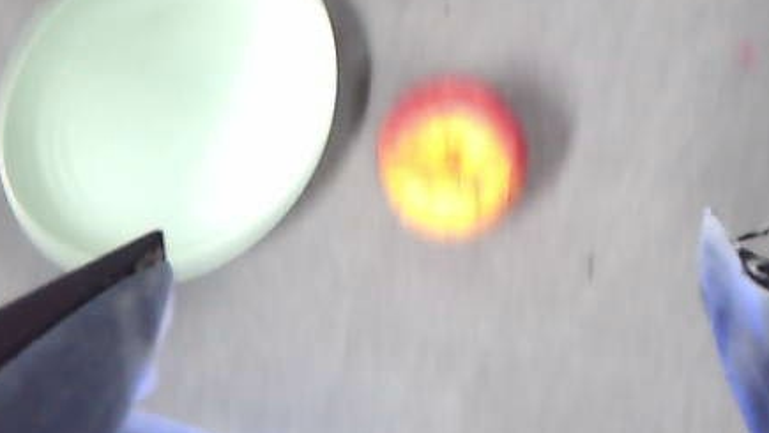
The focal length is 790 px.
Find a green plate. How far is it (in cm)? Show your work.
Location: (167, 98)
Edges: (2, 83), (331, 114)
Apparent size = √((331 − 2)² + (114 − 83)²) = 330 px
Real size ≈ 19.2 cm
Distance = focal length × real size / apparent size = 790 × 19.2 / 330 = 46.0 cm
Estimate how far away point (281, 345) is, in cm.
40.1
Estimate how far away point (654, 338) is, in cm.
36.6
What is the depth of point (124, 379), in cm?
11.3
